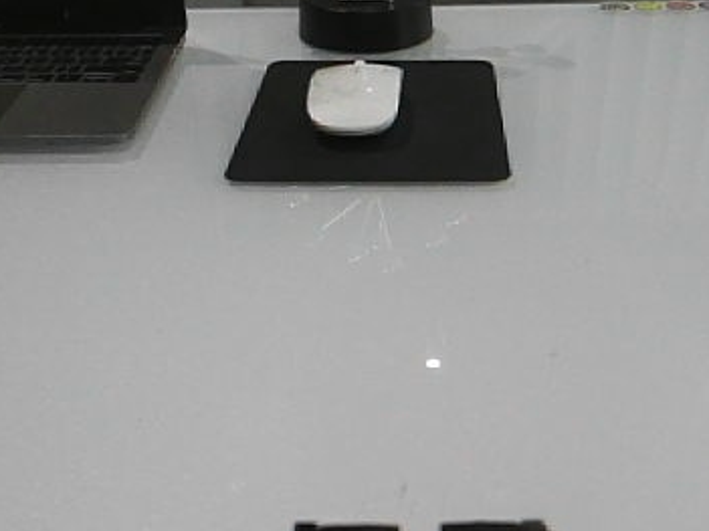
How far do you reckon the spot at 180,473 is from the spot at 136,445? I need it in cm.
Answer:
Approximately 2.6cm
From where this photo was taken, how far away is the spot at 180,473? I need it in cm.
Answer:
Approximately 36.0cm
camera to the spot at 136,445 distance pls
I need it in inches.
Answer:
Approximately 14.8in
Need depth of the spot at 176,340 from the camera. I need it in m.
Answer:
Approximately 0.435m
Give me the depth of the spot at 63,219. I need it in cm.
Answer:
Approximately 53.8cm
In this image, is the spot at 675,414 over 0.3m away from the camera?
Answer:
Yes
